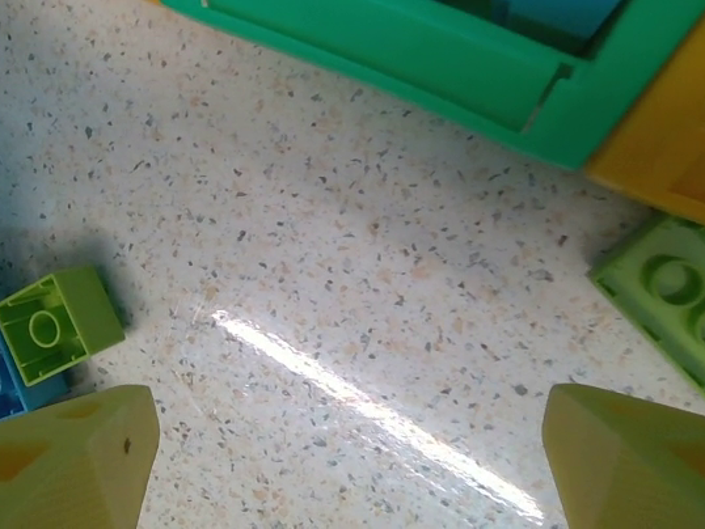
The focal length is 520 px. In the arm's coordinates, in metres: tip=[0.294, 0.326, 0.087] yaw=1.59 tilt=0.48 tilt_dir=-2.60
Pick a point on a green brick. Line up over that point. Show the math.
Green brick: pixel (687, 313)
Going straight down, the gripper lands at: (406, 316)
Offset right in the image ≈ 0.077 m
Offset up in the image ≈ 0.008 m
Image right, in the arm's axes = (cos(yaw), sin(yaw)) = (cos(1.59), sin(1.59)) = (-0.019, 1.000)
Image up, in the arm's axes = (-sin(yaw), cos(yaw)) = (-1.000, -0.019)
Move = offset right × image right + offset up × image up = 0.077 × (-0.019, 1.000) + 0.008 × (-1.000, -0.019) = (-0.009, 0.077) m
New position = tip + move = (0.294, 0.326) + (-0.009, 0.077) = (0.285, 0.403) m
Distance to move = √((-0.009)² + 0.077²) = 0.078 m
Lined up before moving (within 0.02 m)? 0.078 ≥ 0.02, so no
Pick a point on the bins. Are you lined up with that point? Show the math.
Bins: pixel (366, 18)
Going straight down, the gripper lands at: (406, 316)
Offset right in the image ≈ -0.002 m
Offset up in the image ≈ 0.080 m
Image right, in the arm's axes = (cos(yaw), sin(yaw)) = (cos(1.59), sin(1.59)) = (-0.019, 1.000)
Image up, in the arm's axes = (-sin(yaw), cos(yaw)) = (-1.000, -0.019)
Move = offset right × image right + offset up × image up = -0.002 × (-0.019, 1.000) + 0.080 × (-1.000, -0.019) = (-0.080, -0.004) m
New position = tip + move = (0.294, 0.326) + (-0.080, -0.004) = (0.214, 0.322) m
Distance to move = √((-0.080)² + (-0.004)²) = 0.080 m
Lined up (within 0.02 m)? 0.080 ≥ 0.02, so no
